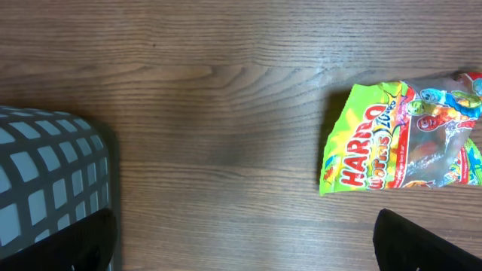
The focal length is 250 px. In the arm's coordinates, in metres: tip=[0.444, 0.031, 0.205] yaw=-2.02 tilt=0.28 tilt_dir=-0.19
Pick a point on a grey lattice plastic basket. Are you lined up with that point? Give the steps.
Grey lattice plastic basket: pixel (56, 168)
Where the gripper would land: (253, 132)
Error right in the picture ≈ -0.157 m
Error up in the picture ≈ -0.012 m
Picture right, in the arm's axes = (cos(yaw), sin(yaw)) = (cos(-2.02), sin(-2.02)) = (-0.434, -0.901)
Picture up, in the arm's axes = (-sin(yaw), cos(yaw)) = (0.901, -0.434)
Move = error right * picture right + error up * picture up = -0.157 * (-0.434, -0.901) + (-0.012) * (0.901, -0.434) = (0.057, 0.147) m
Goal = tip + move = (0.444, 0.031) + (0.057, 0.147) = (0.501, 0.178) m
Distance to move = sqrt(0.057^2 + 0.147^2) = 0.158 m
Lined up (within 0.02 m)? 0.158 >= 0.02, so no
